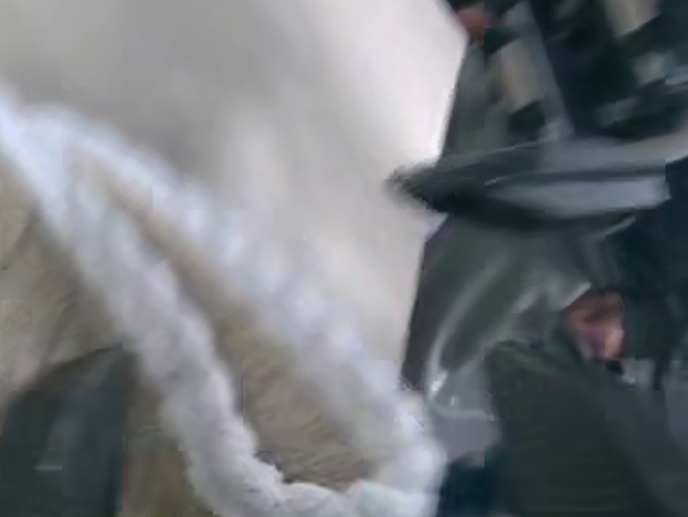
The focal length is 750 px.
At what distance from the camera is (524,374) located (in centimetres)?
9.5

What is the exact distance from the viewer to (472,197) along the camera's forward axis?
0.156 m

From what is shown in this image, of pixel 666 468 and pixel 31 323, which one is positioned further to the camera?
pixel 31 323

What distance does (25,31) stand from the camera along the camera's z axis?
0.185m

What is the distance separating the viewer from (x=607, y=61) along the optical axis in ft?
0.647

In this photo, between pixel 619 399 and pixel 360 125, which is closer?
pixel 619 399

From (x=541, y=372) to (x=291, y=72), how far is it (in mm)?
251

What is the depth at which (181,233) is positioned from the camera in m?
0.111

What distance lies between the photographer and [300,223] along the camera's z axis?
0.909 ft

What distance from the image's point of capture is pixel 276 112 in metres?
0.295

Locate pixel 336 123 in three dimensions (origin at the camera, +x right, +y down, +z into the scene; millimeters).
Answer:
(-4, -61, 344)

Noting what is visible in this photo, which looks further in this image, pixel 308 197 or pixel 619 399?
pixel 308 197

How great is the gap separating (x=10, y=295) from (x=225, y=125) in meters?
0.167

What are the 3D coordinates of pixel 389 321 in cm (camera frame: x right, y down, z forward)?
(1.8, 2.7, 31.6)

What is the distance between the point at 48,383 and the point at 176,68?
0.181m

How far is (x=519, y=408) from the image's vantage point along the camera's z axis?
94 millimetres

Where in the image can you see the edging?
[204,414]
